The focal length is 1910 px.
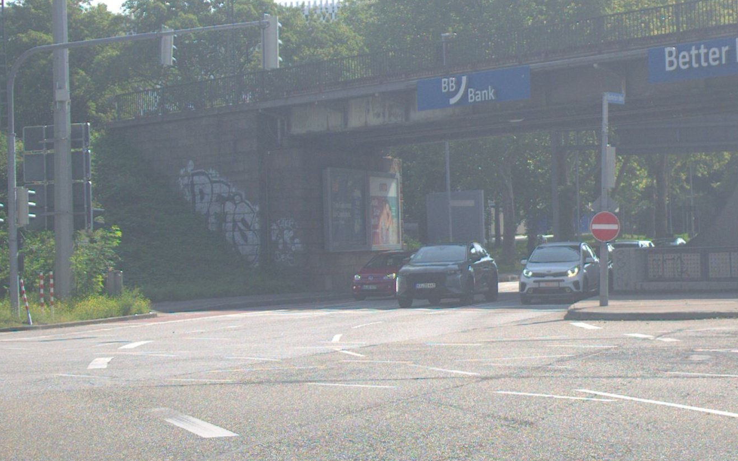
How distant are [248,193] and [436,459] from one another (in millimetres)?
54143

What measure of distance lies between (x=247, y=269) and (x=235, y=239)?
2.36 meters

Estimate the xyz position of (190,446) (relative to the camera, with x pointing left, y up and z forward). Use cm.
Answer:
(116, -140, 1250)

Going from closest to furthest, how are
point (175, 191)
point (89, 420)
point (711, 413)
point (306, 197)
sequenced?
point (711, 413) → point (89, 420) → point (306, 197) → point (175, 191)

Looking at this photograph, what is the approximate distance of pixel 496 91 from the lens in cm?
5410

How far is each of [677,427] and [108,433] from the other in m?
3.99

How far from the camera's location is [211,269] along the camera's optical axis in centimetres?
6332

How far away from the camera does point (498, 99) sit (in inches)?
2132

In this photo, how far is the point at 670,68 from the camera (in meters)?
48.7

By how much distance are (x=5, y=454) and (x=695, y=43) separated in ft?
124

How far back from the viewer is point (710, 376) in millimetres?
18615

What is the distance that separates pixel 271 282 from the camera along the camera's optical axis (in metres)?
61.2

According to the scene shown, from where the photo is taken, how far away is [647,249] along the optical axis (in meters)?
45.1

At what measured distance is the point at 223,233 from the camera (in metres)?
66.1

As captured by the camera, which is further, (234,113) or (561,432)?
(234,113)

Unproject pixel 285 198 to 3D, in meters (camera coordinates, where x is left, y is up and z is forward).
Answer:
(2.81, 1.05, 63.86)

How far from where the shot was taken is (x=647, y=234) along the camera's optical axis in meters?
37.5

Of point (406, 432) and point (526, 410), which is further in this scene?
point (526, 410)

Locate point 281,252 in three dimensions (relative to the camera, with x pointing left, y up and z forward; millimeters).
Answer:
(2920, -749, 64050)

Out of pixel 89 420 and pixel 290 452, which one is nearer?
pixel 290 452

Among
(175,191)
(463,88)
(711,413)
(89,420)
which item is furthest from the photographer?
(175,191)

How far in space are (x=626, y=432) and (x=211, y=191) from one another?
55193 mm

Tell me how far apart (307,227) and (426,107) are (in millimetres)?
6762
